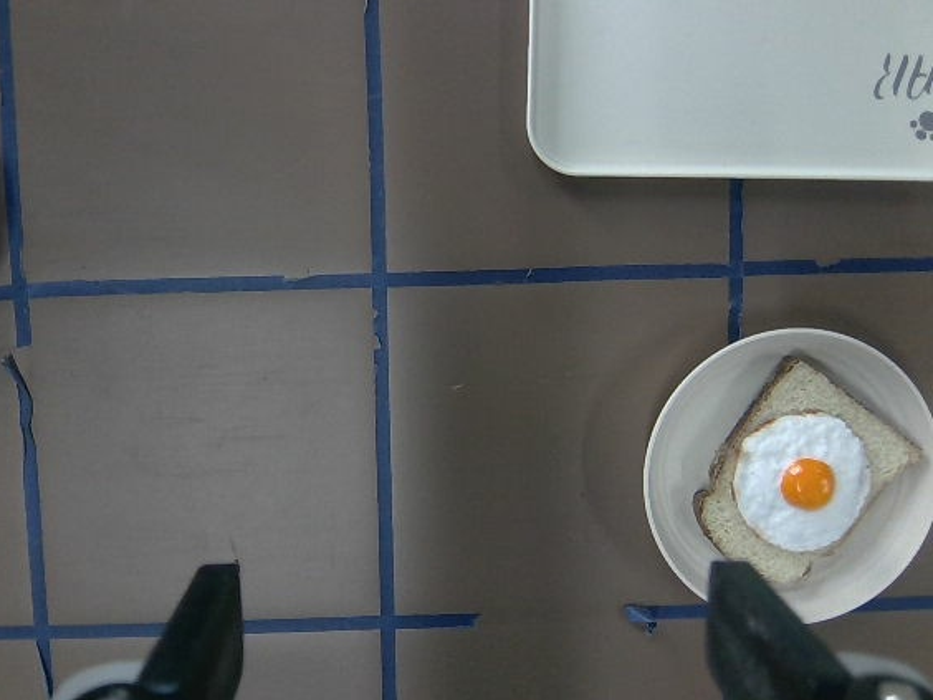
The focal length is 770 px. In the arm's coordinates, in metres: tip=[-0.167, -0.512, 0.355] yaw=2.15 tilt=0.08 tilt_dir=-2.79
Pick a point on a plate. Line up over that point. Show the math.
Plate: pixel (707, 404)
Where the gripper would land: (421, 374)
Gap right in the picture ~ 0.193 m
Gap up in the picture ~ -0.023 m
Picture right, in the arm's axes = (cos(yaw), sin(yaw)) = (cos(2.15), sin(2.15)) = (-0.547, 0.837)
Picture up, in the arm's axes = (-sin(yaw), cos(yaw)) = (-0.837, -0.547)
Move = gap right * picture right + gap up * picture up = 0.193 * (-0.547, 0.837) + (-0.023) * (-0.837, -0.547) = (-0.086, 0.174) m
Goal = tip + move = (-0.167, -0.512) + (-0.086, 0.174) = (-0.253, -0.338) m
Length of the move = sqrt((-0.086)**2 + 0.174**2) = 0.194 m
Already lined up (within 0.02 m)? 0.194 >= 0.02, so no
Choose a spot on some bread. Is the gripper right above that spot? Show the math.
Bread: pixel (798, 388)
Where the gripper would land: (421, 374)
Gap right in the picture ~ 0.246 m
Gap up in the picture ~ -0.011 m
Picture right, in the arm's axes = (cos(yaw), sin(yaw)) = (cos(2.15), sin(2.15)) = (-0.547, 0.837)
Picture up, in the arm's axes = (-sin(yaw), cos(yaw)) = (-0.837, -0.547)
Move = gap right * picture right + gap up * picture up = 0.246 * (-0.547, 0.837) + (-0.011) * (-0.837, -0.547) = (-0.125, 0.212) m
Goal = tip + move = (-0.167, -0.512) + (-0.125, 0.212) = (-0.292, -0.300) m
Length of the move = sqrt((-0.125)**2 + 0.212**2) = 0.246 m
Lined up (within 0.02 m)? 0.246 >= 0.02, so no
